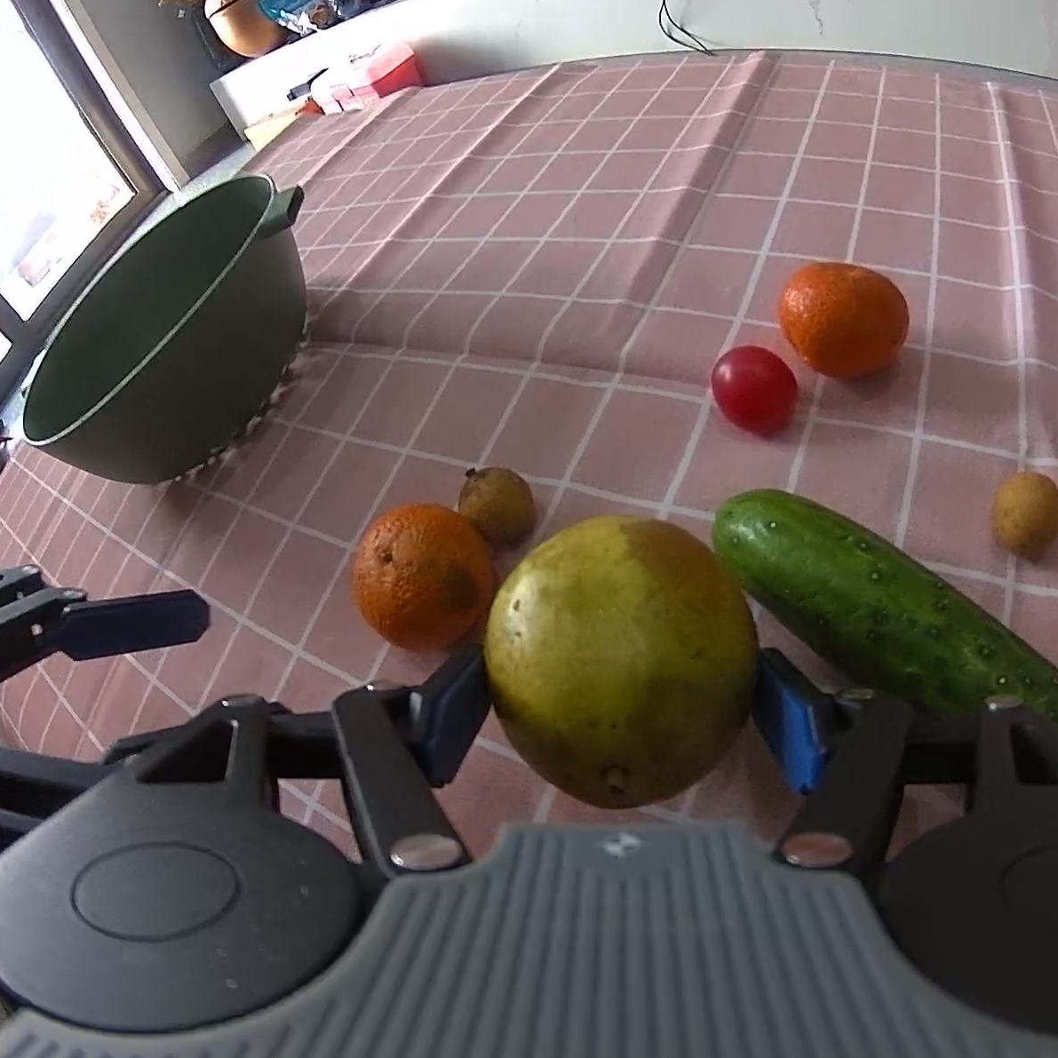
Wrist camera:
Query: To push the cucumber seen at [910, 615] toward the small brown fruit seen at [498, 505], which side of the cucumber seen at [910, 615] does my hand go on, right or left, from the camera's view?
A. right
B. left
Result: A. right
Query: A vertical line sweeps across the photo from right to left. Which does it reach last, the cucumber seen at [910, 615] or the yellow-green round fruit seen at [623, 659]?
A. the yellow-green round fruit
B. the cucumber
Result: A. the yellow-green round fruit
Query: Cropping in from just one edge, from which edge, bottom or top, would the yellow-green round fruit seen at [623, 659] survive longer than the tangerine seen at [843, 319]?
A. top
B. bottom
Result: A. top
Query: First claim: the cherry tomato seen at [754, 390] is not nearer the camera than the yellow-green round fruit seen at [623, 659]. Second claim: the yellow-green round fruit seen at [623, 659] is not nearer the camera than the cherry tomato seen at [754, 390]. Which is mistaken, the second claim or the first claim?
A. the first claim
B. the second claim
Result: B. the second claim
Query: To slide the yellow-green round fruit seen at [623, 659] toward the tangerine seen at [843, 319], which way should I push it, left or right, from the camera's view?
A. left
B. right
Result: B. right
